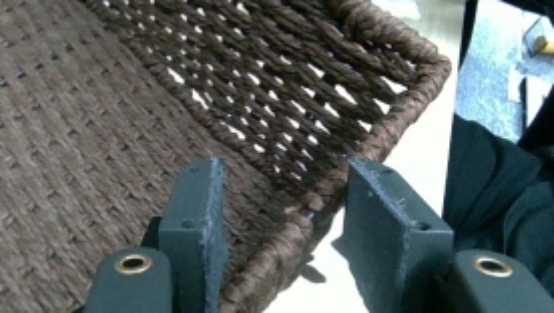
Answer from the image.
Is the gap between the camera and the spot at pixel 41,143 smaller than 32 centimeters? Answer yes or no.

yes

Where along the depth axis is the spot at pixel 480,119, counting from the camera in cm?

140.4

The spot at pixel 532,231 and the spot at pixel 19,111: which of them is farther from the lens?

spot at pixel 532,231

The spot at pixel 532,125: more than 30 centimeters from the lens or not? Answer yes or no.

yes

Say the depth of the spot at pixel 85,15. In cm, please.

27.0

